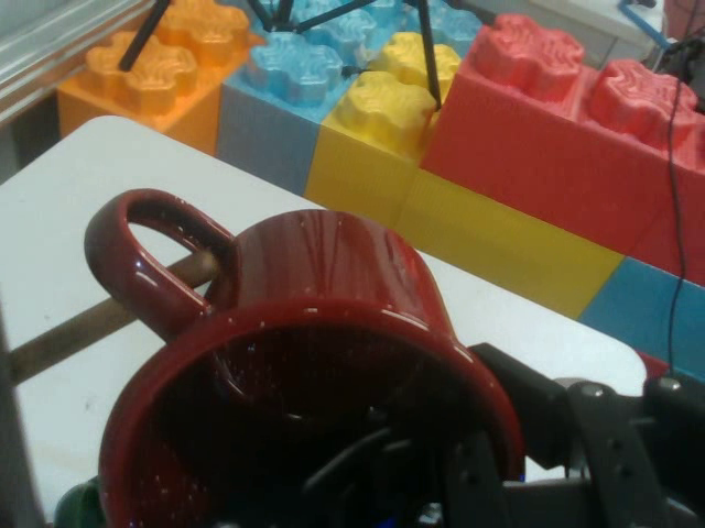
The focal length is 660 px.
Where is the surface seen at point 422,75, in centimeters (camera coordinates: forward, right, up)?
(99.1, 10.3, 27.9)

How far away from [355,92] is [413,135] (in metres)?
0.10

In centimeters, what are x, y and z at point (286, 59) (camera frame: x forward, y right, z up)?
(93.4, -9.2, 28.4)

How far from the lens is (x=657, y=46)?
1.22 m

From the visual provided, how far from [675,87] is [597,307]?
315 millimetres

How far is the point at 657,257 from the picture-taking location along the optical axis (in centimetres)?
87.6

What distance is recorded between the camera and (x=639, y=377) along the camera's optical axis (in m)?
0.61

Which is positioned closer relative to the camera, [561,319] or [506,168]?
[561,319]

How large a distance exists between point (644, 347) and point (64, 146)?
811mm

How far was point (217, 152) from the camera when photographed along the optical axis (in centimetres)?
100.2

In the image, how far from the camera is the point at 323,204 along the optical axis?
3.298 feet

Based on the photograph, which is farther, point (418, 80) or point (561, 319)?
point (418, 80)

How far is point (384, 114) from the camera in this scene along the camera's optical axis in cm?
91.5

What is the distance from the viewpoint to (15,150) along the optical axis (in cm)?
88.0

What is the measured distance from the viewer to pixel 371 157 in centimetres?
92.5

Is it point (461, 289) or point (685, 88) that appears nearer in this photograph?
point (461, 289)

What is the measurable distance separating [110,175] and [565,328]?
448 mm

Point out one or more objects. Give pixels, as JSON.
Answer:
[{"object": "red mug", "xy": [318, 374]}]
